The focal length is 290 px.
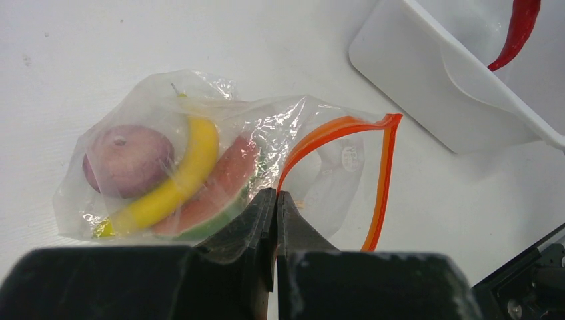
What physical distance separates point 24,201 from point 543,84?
67.3 centimetres

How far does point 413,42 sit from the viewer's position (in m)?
0.336

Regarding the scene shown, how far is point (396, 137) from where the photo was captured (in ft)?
1.423

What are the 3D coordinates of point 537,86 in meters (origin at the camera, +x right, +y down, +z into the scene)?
(0.391, -0.120, 0.446)

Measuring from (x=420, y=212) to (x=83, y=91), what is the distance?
44.8cm

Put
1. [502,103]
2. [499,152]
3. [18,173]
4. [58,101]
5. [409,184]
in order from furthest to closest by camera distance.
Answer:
[499,152], [409,184], [502,103], [58,101], [18,173]

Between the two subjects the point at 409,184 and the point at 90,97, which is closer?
the point at 90,97

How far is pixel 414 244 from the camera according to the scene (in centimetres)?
39.9

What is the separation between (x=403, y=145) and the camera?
436 mm

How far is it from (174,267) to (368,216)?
37.6cm

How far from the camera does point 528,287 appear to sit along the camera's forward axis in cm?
44.4

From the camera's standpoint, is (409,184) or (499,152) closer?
(409,184)

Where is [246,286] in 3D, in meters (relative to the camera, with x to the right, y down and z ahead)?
(-0.008, 0.026, 0.060)

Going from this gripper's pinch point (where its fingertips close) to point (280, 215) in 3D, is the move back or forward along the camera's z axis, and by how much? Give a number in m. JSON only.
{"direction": "back", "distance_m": 0.041}

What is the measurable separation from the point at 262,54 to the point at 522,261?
0.522 metres

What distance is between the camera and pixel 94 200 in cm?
27.0

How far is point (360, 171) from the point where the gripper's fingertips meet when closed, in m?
0.260

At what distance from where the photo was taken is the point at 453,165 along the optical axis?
46.3cm

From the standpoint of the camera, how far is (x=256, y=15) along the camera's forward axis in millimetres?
402

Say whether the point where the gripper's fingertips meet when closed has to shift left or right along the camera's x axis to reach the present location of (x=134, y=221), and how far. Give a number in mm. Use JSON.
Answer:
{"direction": "left", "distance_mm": 123}

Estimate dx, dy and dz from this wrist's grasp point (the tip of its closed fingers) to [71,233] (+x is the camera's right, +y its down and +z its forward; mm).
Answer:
(-194, 48, 115)

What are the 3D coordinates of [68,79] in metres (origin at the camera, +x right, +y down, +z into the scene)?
(-0.227, -0.087, 0.298)

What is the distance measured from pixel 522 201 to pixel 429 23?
1.302 feet

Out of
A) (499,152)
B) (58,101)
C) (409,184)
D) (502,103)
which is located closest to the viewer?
(58,101)

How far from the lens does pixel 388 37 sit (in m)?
0.353

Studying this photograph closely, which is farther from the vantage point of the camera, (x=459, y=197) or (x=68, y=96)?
(x=459, y=197)

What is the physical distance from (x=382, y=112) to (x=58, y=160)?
406mm
